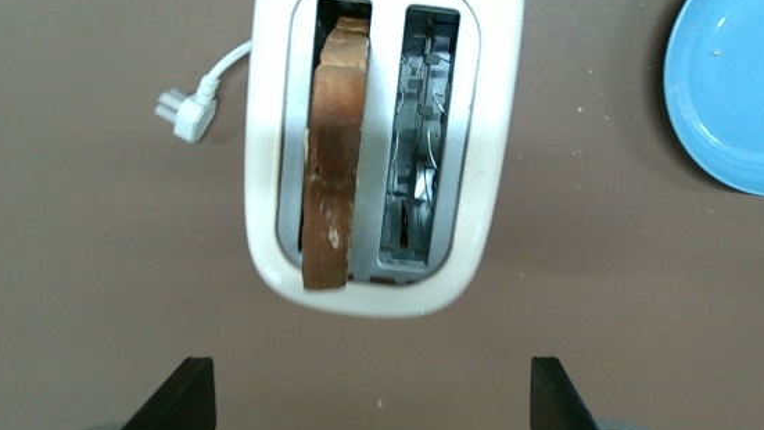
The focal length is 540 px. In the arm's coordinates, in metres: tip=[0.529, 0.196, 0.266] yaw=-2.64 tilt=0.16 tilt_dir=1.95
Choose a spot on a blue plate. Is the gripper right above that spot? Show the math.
Blue plate: pixel (756, 58)
Where the gripper would land: (393, 223)
Offset right in the image ≈ 0.270 m
Offset up in the image ≈ 0.076 m
Image right, in the arm's axes = (cos(yaw), sin(yaw)) = (cos(-2.64), sin(-2.64)) = (-0.877, -0.481)
Image up, in the arm's axes = (-sin(yaw), cos(yaw)) = (0.481, -0.877)
Move = offset right × image right + offset up × image up = 0.270 × (-0.877, -0.481) + 0.076 × (0.481, -0.877) = (-0.200, -0.197) m
Goal = tip + move = (0.529, 0.196) + (-0.200, -0.197) = (0.329, -0.001) m
Length of the move = √((-0.200)² + (-0.197)²) = 0.281 m
Lined up (within 0.02 m)? 0.281 ≥ 0.02, so no
